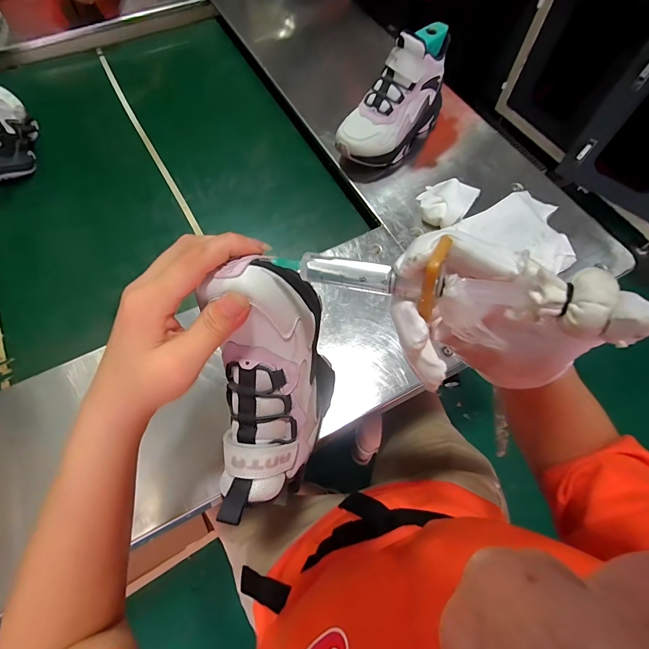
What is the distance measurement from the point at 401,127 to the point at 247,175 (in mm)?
274

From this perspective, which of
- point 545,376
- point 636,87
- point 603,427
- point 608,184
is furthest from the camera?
point 608,184

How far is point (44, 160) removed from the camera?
809 millimetres

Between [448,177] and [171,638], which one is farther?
[171,638]

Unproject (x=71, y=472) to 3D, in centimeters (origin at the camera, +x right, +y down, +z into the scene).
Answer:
(-16.0, 9.4, 21.7)

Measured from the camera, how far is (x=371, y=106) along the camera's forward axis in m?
0.538

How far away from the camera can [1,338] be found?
19.06 inches

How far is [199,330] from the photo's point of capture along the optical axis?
210 mm

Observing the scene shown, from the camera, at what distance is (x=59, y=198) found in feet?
2.726

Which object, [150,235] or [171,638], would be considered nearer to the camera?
[150,235]

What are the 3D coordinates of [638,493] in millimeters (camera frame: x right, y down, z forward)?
(234, 126, 256)

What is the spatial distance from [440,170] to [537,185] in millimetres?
153

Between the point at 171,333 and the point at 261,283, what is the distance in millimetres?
64

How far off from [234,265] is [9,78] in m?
0.986

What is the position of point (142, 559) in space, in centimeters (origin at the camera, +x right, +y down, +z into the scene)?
(-40.4, 52.2, 76.4)

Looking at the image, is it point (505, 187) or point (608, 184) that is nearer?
point (505, 187)

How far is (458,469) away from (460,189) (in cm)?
43.0

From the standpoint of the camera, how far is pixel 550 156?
5.047 ft

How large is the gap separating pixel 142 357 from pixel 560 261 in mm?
518

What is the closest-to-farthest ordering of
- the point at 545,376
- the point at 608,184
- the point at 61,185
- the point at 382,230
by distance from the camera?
the point at 545,376 < the point at 382,230 < the point at 61,185 < the point at 608,184

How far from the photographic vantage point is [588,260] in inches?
19.83

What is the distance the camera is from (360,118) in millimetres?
540

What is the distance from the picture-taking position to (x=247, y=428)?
0.257 metres
